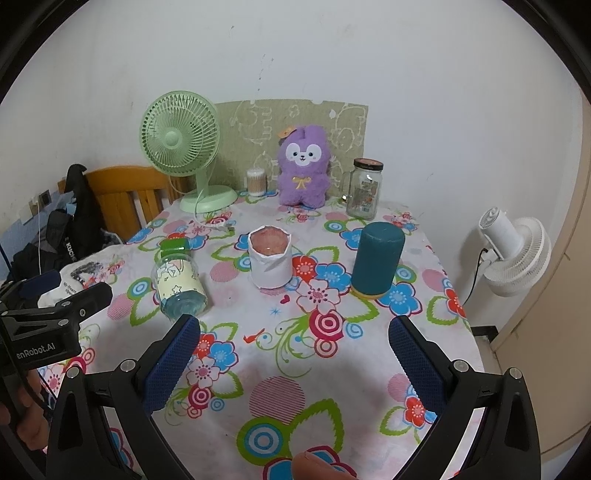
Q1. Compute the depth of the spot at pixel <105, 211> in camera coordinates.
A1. around 30.2 inches

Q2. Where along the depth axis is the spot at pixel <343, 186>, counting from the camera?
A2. around 25.3 inches

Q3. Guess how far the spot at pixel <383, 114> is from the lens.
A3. around 19.8 inches

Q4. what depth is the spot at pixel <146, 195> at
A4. around 27.8 inches

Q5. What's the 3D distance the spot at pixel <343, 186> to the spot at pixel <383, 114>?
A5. around 9.9 inches

